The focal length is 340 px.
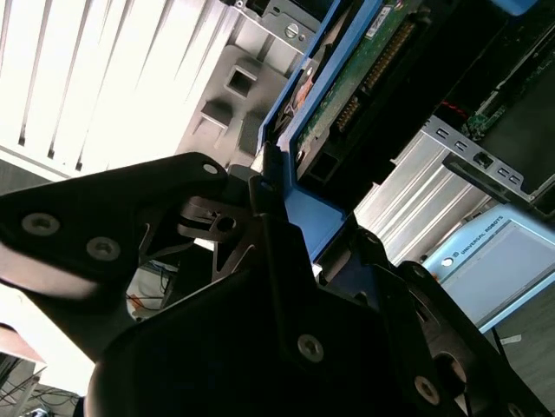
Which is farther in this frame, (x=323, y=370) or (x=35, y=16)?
(x=35, y=16)

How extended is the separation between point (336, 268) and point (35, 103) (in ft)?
1.62

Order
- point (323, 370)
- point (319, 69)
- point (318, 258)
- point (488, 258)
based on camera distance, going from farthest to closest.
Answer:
point (488, 258) > point (319, 69) > point (318, 258) > point (323, 370)

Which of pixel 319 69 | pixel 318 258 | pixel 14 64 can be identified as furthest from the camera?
pixel 14 64

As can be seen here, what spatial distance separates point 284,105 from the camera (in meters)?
0.22

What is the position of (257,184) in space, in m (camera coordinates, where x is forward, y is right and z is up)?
(0.114, -0.006, 0.007)

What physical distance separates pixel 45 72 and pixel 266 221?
0.47 m

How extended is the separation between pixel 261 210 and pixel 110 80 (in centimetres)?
41.9

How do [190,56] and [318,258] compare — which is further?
[190,56]

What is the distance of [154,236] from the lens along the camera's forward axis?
0.322ft

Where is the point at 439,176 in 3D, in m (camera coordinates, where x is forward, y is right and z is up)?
(0.504, 0.240, 0.044)

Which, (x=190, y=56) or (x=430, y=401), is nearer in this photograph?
(x=430, y=401)

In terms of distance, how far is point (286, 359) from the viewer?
6.4 cm

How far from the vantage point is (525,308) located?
1.84 m

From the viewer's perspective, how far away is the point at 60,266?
0.06m

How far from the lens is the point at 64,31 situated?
40.1 cm

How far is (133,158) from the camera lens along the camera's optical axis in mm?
490

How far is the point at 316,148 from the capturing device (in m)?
0.13

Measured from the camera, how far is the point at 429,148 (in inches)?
18.90

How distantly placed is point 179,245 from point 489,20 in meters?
0.11

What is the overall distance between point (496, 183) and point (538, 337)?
7.288 feet

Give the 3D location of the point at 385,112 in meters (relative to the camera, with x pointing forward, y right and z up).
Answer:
(0.113, 0.036, 0.031)
